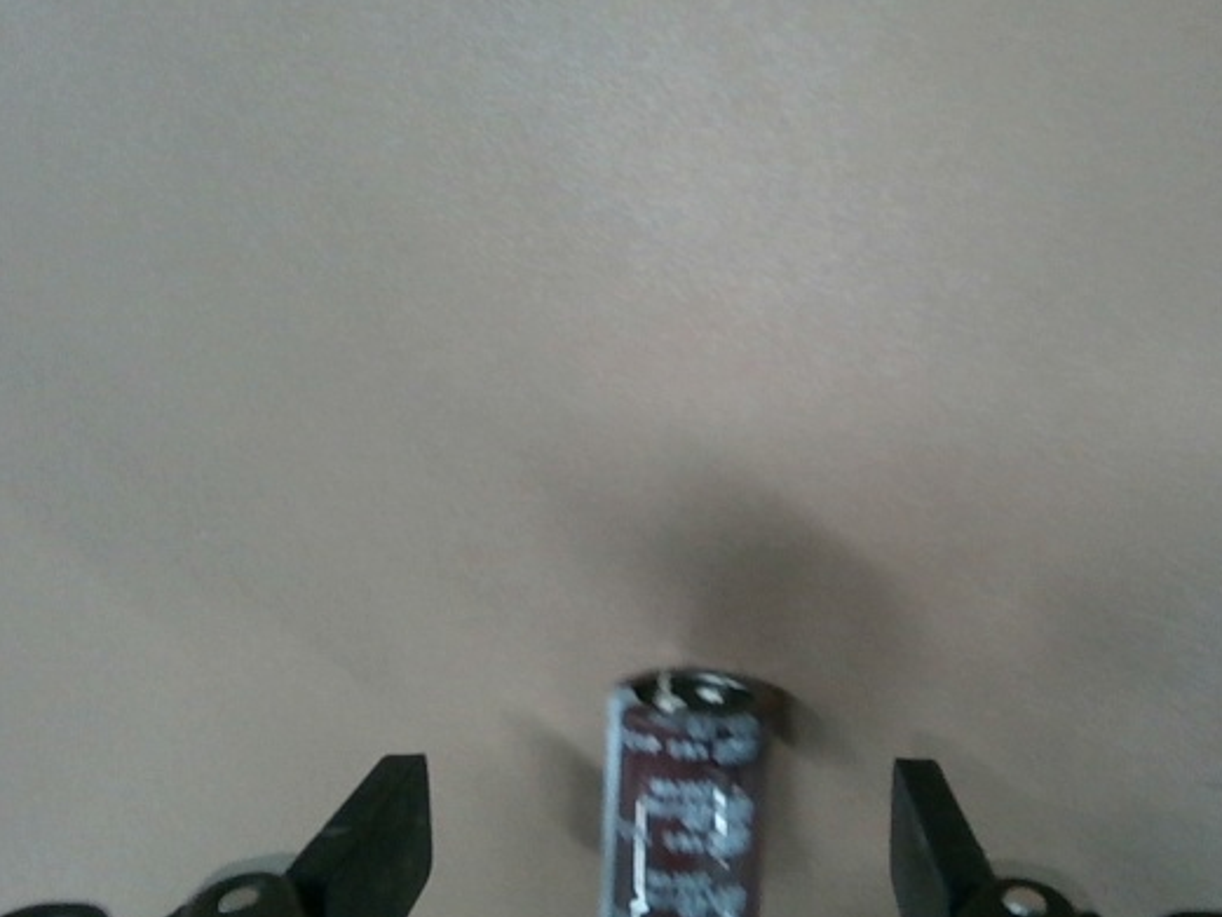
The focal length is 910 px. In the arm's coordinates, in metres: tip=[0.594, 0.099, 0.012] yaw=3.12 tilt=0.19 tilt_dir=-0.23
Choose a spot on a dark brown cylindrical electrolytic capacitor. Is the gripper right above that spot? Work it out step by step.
Dark brown cylindrical electrolytic capacitor: at (690, 732)
Going straight down, the gripper lands at: (658, 817)
Offset right in the image ≈ 0.008 m
Offset up in the image ≈ 0.019 m
Image right, in the arm's axes = (cos(yaw), sin(yaw)) = (cos(3.12), sin(3.12)) = (-1.000, 0.022)
Image up, in the arm's axes = (-sin(yaw), cos(yaw)) = (-0.022, -1.000)
Move = offset right * image right + offset up * image up = 0.008 * (-1.000, 0.022) + 0.019 * (-0.022, -1.000) = (-0.008, -0.019) m
New position = tip + move = (0.594, 0.099) + (-0.008, -0.019) = (0.586, 0.080) m
Distance to move = sqrt((-0.008)^2 + (-0.019)^2) = 0.021 m
Lined up (within 0.02 m)? 0.021 >= 0.02, so no
